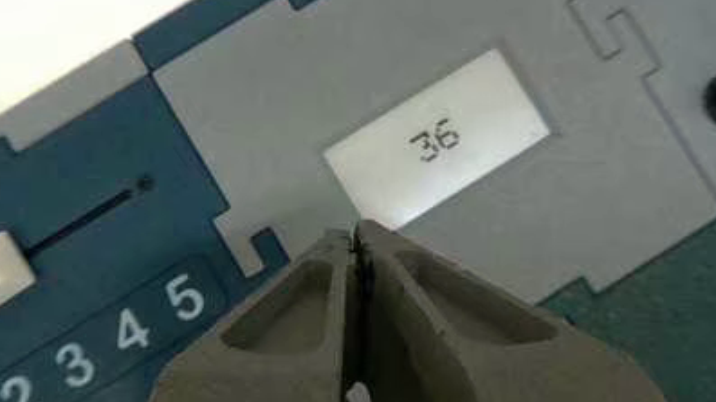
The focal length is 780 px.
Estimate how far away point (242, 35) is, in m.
0.187
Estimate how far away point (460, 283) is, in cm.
10.7
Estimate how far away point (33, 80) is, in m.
0.275
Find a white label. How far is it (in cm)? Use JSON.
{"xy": [469, 121], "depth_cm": 18.6}
